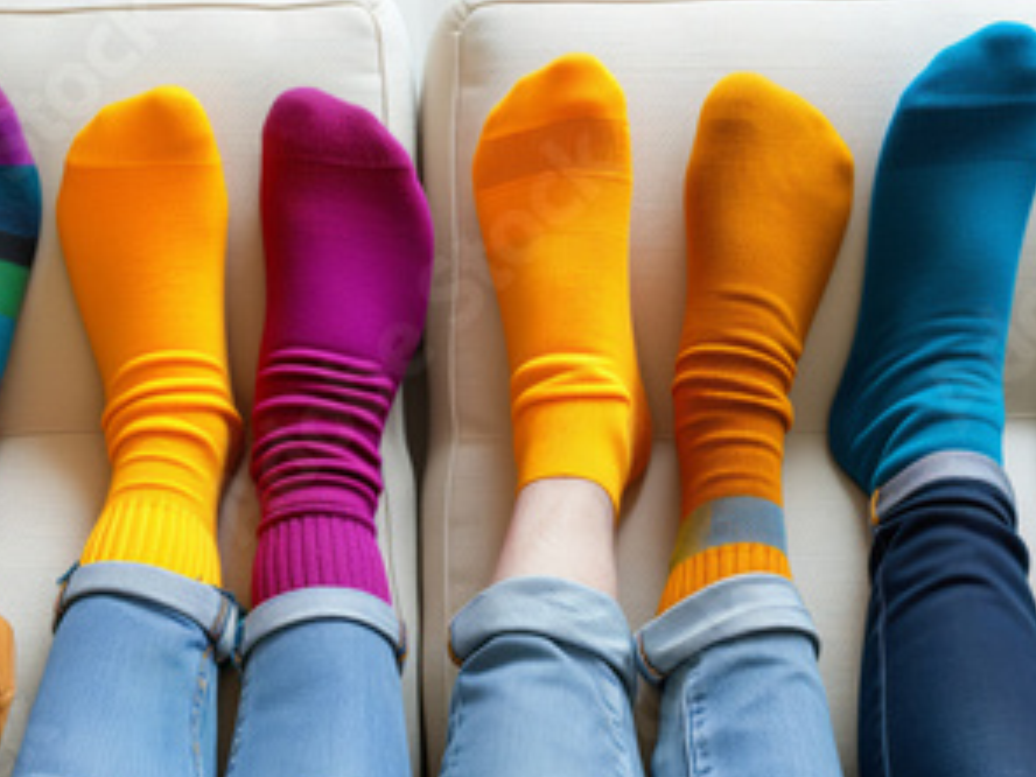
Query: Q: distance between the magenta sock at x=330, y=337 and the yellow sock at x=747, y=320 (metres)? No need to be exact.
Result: Approximately 0.21m
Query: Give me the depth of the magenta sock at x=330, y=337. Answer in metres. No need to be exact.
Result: Approximately 1.01m
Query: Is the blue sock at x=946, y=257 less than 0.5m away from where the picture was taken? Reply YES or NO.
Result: NO
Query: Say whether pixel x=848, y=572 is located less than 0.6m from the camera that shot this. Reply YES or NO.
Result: NO
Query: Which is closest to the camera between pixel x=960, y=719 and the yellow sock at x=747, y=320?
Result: Pixel x=960, y=719
